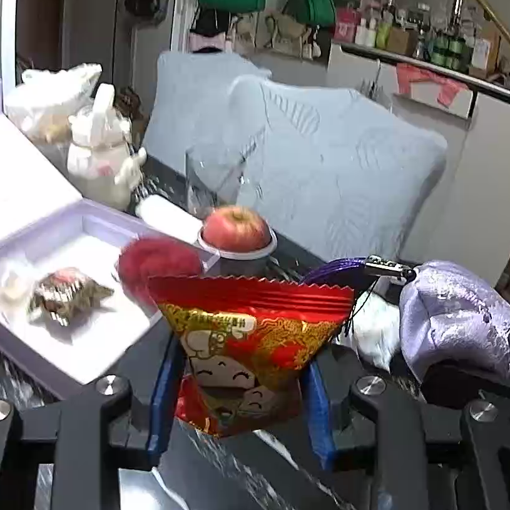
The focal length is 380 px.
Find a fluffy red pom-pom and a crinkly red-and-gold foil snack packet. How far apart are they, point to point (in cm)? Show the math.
Fluffy red pom-pom: at (161, 263), depth ≈ 38.7 cm
Crinkly red-and-gold foil snack packet: at (255, 346), depth ≈ 8.8 cm
Offset in the image plane ≈ 8.4 cm
Depth offset = 38.7 - 8.8 = 29.9 cm
Straight-line distance = √(offset in the image plane² + depth offset²) = √(8.4² + 29.9²) = 31.1 cm
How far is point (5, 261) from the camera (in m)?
0.397
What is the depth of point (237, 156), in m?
0.577
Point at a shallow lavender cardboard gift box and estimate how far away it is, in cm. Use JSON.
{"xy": [97, 346], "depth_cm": 35.4}
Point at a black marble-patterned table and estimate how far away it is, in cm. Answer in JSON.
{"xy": [238, 507], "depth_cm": 23.0}
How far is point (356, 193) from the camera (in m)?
0.642
